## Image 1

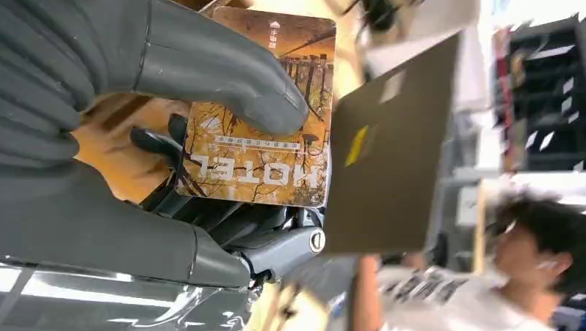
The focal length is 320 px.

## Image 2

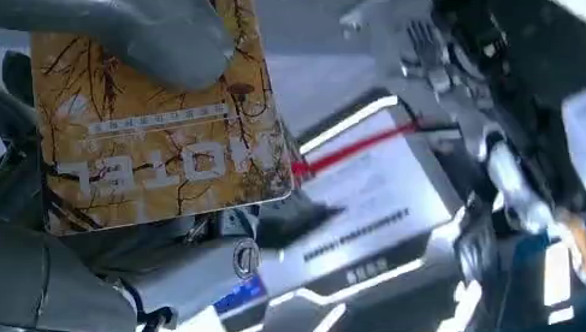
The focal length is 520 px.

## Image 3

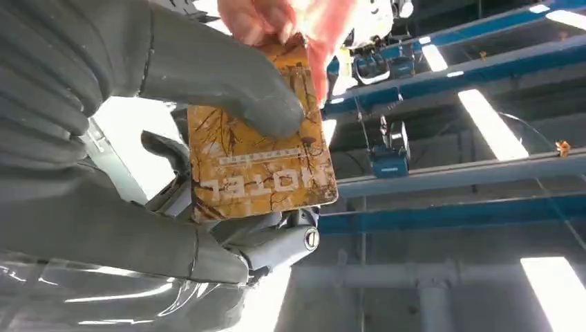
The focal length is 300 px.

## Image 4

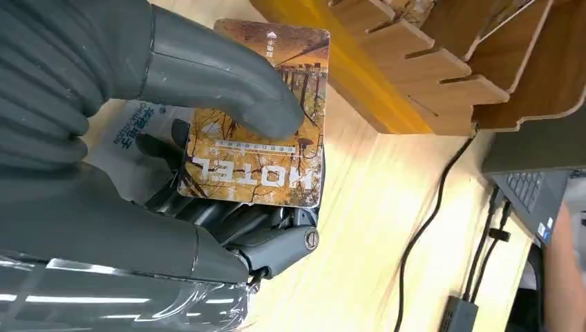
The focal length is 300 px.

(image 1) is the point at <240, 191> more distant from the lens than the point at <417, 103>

No

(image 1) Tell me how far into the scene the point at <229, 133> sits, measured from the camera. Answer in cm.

The z-distance from the camera to the point at <229, 133> is 12.1 cm.

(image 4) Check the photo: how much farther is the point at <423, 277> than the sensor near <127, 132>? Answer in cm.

The extra depth of the point at <423, 277> over the sensor near <127, 132> is 20.2 cm.

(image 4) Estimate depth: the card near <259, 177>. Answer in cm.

The camera is separated from the card near <259, 177> by 12.0 cm.

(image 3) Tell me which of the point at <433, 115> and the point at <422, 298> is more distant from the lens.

Checking the point at <433, 115> against the point at <422, 298>, the farther from the camera turns out to be the point at <433, 115>.

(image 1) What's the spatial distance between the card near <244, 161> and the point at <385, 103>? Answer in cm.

The vector from the card near <244, 161> to the point at <385, 103> has a length of 40.8 cm.

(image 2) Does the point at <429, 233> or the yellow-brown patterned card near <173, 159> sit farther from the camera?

Between the point at <429, 233> and the yellow-brown patterned card near <173, 159>, the greater distance from the camera belongs to the point at <429, 233>.

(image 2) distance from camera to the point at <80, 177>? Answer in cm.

The depth of the point at <80, 177> is 11.1 cm.

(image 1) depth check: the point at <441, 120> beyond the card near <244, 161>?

Yes

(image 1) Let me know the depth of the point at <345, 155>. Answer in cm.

The depth of the point at <345, 155> is 48.3 cm.

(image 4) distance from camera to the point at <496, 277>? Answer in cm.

The distance between the lens and the point at <496, 277> is 49.2 cm.

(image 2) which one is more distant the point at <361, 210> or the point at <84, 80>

Of the point at <361, 210> and the point at <84, 80>, the one with the larger depth is the point at <361, 210>.

